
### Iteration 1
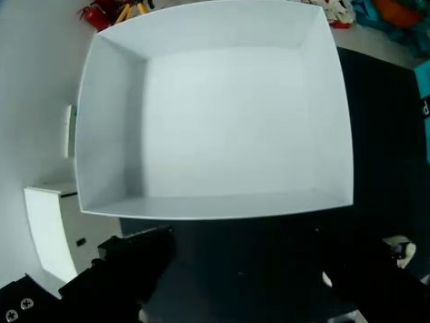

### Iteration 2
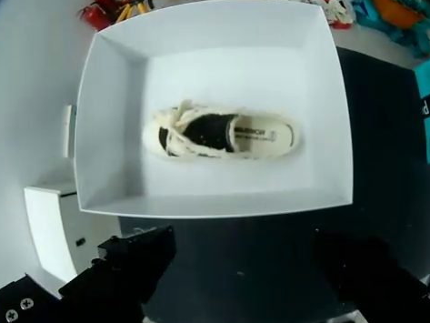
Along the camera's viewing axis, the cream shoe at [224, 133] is twenty-eight centimetres out.
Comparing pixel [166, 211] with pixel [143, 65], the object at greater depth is pixel [143, 65].
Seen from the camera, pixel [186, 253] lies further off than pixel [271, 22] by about ten centimetres.
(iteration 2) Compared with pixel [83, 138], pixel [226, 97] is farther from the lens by nine centimetres.
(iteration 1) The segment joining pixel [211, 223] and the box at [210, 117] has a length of twenty centimetres.
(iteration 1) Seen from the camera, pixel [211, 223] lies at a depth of thirty-five centimetres.
